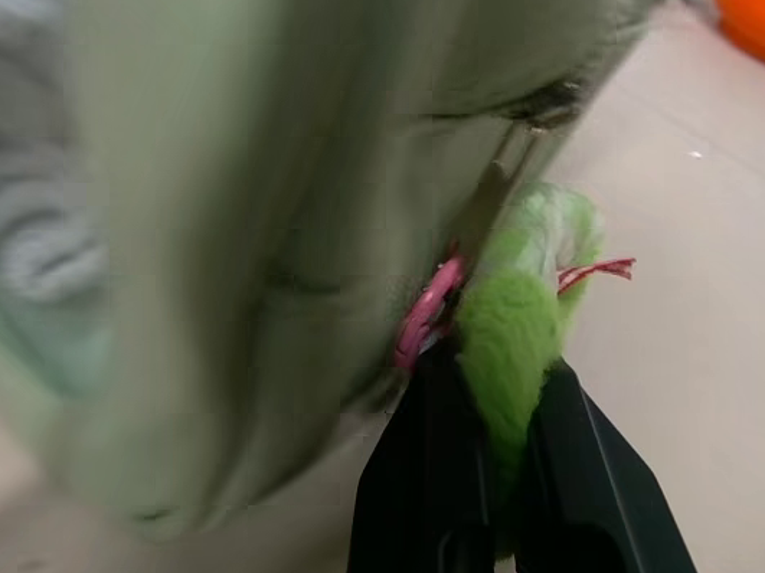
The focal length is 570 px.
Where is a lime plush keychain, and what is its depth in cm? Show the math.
Position in the image: (522, 313)
Edges: (459, 297), (560, 353)
Apparent span = √((560 - 459)² + (353 - 297)²) = 115 px
Physical span ≈ 1.5 cm
Distance from the camera = focal length · physical span / apparent span = 570 · 1.5 / 115 = 7.4 cm
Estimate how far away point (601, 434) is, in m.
0.07
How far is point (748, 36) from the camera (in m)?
0.37
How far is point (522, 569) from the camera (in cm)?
6.8
